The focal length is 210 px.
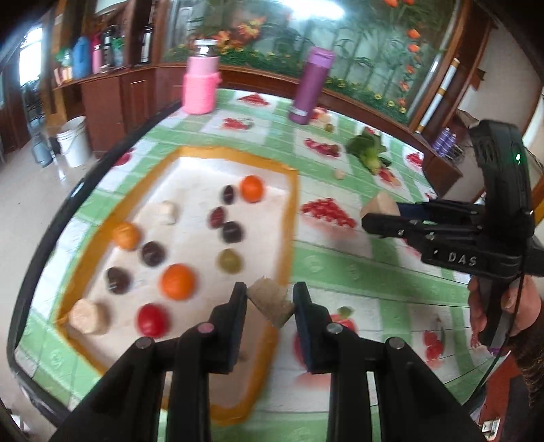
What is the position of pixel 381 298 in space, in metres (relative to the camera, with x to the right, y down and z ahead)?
(0.149, 0.085, 0.240)

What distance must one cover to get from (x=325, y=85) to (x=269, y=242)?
4.082 feet

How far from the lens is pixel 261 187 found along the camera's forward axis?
0.879 ft

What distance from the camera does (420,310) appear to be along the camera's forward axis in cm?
24.0

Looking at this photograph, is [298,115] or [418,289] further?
[298,115]

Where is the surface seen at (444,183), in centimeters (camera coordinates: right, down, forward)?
(141.0, -40.9, 119.4)

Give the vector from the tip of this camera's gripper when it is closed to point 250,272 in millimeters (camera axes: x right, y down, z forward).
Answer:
(-19, 6, 89)

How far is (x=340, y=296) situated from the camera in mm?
228

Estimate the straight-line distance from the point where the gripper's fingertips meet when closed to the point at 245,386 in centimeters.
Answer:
10.3

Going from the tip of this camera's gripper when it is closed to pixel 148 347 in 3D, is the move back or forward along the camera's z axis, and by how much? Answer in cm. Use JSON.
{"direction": "back", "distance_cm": 7.4}

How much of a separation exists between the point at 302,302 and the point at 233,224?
5.94 inches

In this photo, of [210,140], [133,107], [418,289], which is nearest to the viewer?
[418,289]

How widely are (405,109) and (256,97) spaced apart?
119.4 centimetres

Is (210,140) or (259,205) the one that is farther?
(210,140)

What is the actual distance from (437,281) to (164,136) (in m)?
0.588

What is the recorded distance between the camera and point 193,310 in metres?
0.180

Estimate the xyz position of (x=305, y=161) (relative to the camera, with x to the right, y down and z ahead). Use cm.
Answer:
(7.0, -14.0, 38.0)

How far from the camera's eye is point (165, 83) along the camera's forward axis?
97.2 centimetres

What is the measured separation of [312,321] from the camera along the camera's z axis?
7.9 centimetres

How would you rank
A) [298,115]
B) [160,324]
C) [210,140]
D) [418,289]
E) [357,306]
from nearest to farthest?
1. [160,324]
2. [357,306]
3. [418,289]
4. [210,140]
5. [298,115]

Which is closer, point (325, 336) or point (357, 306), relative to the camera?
point (325, 336)

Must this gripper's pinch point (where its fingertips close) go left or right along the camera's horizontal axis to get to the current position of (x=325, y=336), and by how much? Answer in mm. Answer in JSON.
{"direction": "right", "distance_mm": 21}

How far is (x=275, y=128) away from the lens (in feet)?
1.445

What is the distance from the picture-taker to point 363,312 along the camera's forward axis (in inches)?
8.73

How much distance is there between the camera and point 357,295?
0.769ft

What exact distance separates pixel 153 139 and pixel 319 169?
0.326 m
